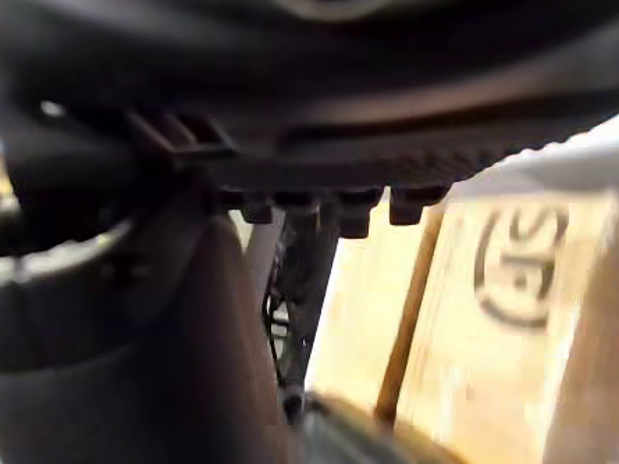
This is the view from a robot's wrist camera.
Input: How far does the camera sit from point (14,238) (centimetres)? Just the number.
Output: 5.7
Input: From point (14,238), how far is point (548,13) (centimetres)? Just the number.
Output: 7.0
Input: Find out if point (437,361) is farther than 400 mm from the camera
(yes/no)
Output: No.
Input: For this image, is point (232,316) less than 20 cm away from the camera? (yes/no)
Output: Yes.
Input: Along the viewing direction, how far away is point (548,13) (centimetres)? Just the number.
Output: 4.7
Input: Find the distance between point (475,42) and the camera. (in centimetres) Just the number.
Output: 5.0
